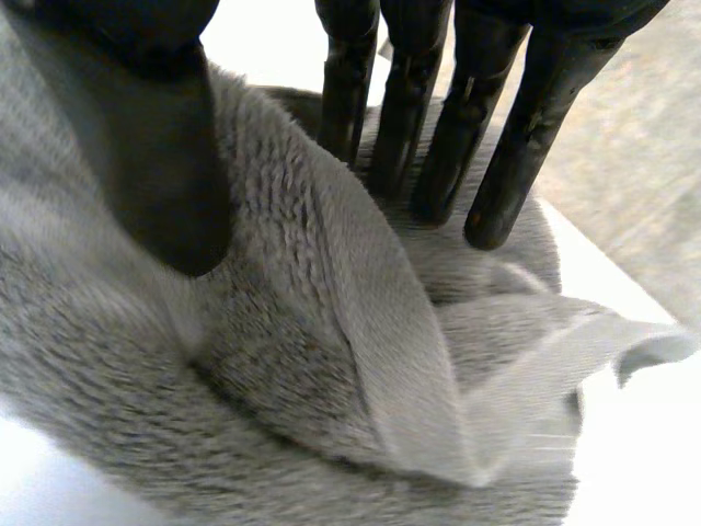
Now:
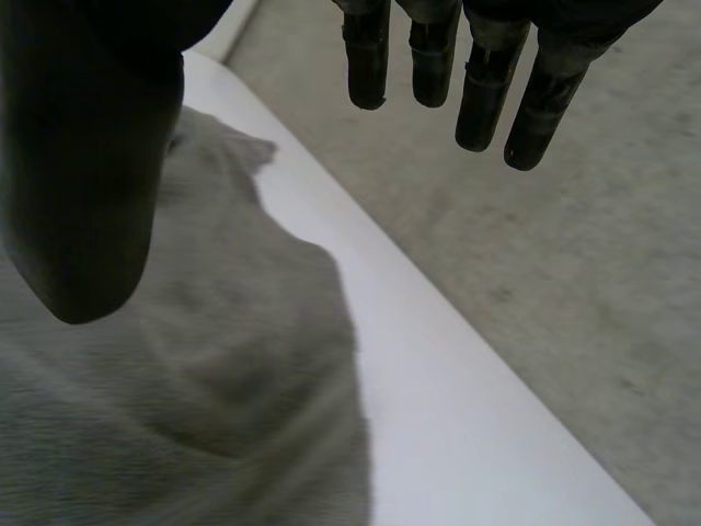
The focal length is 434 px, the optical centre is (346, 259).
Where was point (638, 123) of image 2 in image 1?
out of view
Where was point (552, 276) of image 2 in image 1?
out of view
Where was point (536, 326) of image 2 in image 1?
out of view
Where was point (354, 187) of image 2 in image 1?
[553, 194]
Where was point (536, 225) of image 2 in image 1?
out of view
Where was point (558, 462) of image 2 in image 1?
out of view
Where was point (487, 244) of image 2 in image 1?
out of view
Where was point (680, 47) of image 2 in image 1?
out of view
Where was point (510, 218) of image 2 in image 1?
out of view
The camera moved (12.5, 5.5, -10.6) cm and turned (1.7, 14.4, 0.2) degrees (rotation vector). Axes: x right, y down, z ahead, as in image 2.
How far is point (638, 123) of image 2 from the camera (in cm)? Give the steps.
In image 1: out of view, so can't triangulate
Depth by eye ≈ 57.9 cm
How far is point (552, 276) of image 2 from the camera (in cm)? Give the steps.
In image 1: out of view, so can't triangulate
Depth by eye ≈ 64.1 cm
